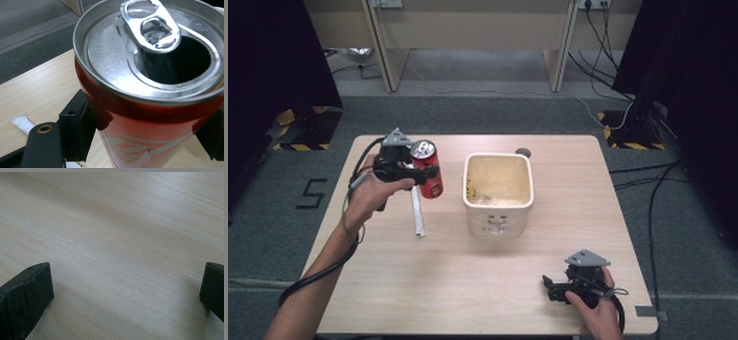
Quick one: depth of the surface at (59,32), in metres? 1.57
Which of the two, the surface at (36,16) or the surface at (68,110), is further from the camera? surface at (36,16)
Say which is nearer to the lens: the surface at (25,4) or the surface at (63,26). surface at (63,26)
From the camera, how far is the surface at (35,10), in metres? 1.83
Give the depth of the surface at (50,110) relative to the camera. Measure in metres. 0.32
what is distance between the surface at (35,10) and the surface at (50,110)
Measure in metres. 1.85
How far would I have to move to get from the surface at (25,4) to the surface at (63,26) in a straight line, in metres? 0.64
